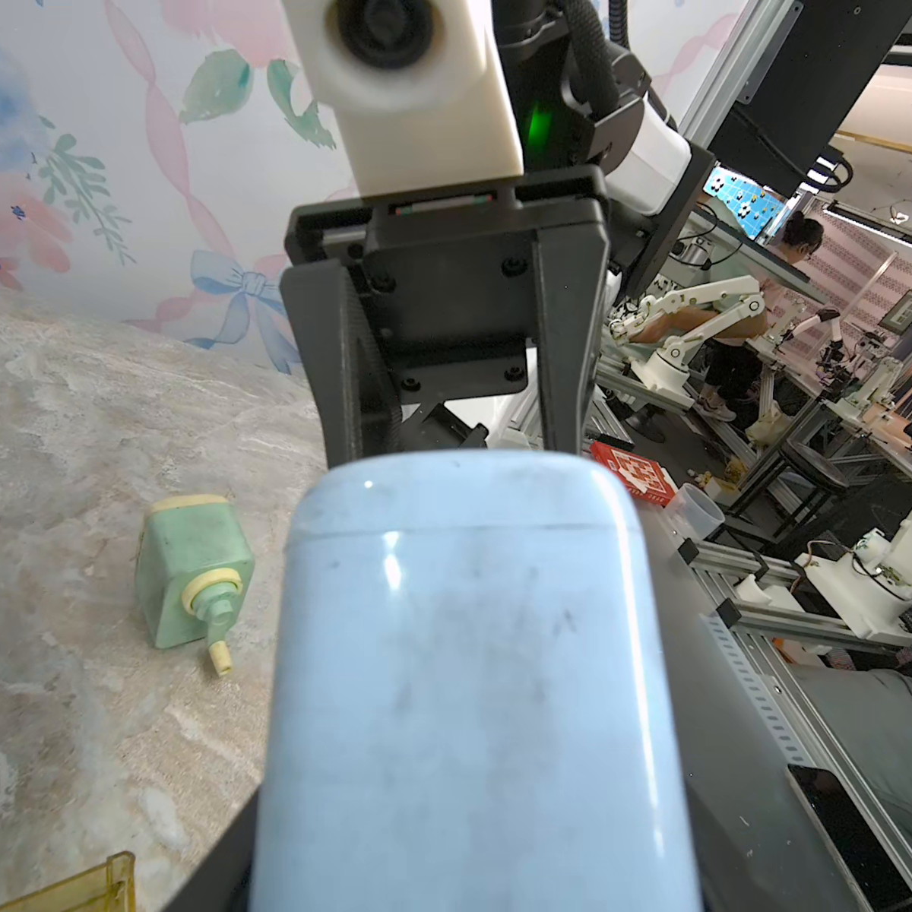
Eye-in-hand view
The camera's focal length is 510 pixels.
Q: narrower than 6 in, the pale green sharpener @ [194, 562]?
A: Yes
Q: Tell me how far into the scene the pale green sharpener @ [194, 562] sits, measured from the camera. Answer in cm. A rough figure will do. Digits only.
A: 32
